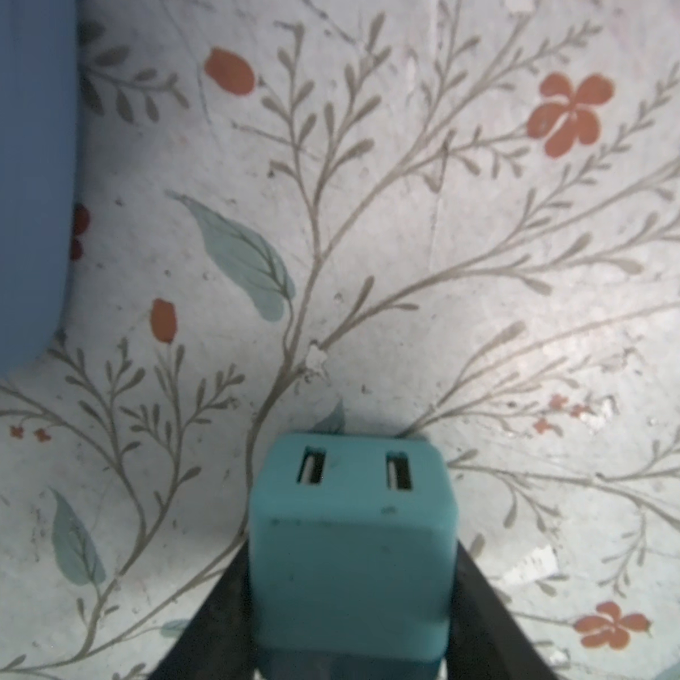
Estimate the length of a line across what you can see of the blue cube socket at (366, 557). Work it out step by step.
True size ≈ 3.8 cm
Endpoints: (249, 557), (455, 557)
Apparent size = 455 - 249 = 206 px
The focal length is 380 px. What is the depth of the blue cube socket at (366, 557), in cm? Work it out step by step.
Distance = focal length × true size / apparent size = 380 × 3.8 / 206 = 7.0 cm
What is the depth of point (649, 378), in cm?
8.4
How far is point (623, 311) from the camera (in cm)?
8.0
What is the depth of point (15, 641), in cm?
12.2
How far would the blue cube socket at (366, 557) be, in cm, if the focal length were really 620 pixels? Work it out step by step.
Distance = focal length × true size / apparent size = 620 × 3.8 / 206 = 11.4 cm
